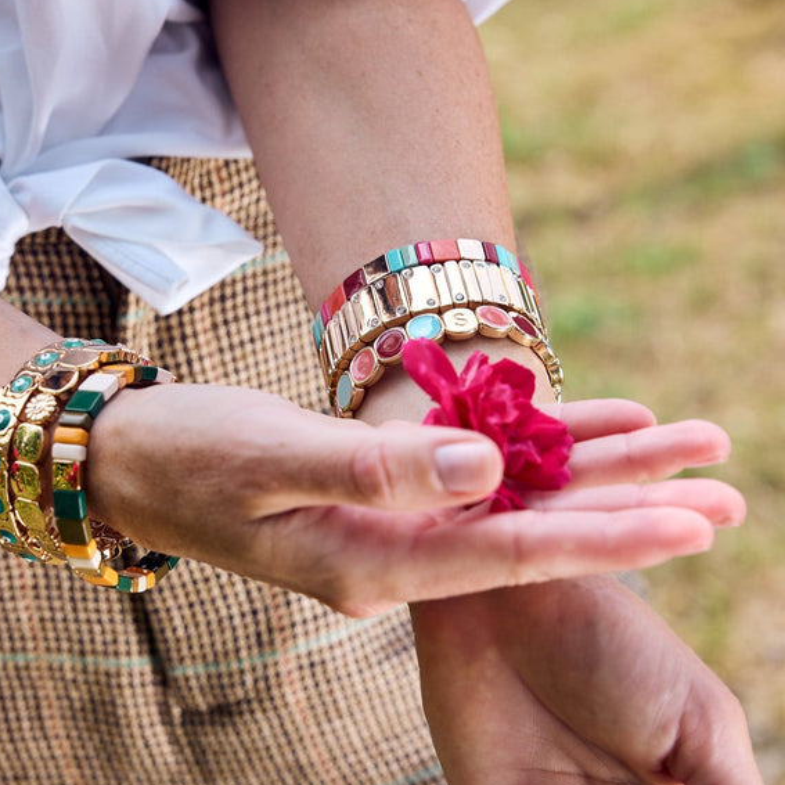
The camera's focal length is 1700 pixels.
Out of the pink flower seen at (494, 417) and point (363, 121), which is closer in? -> the pink flower seen at (494, 417)
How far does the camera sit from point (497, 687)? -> 48 cm
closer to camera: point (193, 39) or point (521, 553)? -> point (521, 553)
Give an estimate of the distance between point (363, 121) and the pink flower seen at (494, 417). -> 13 cm
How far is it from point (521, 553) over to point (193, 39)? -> 26 cm
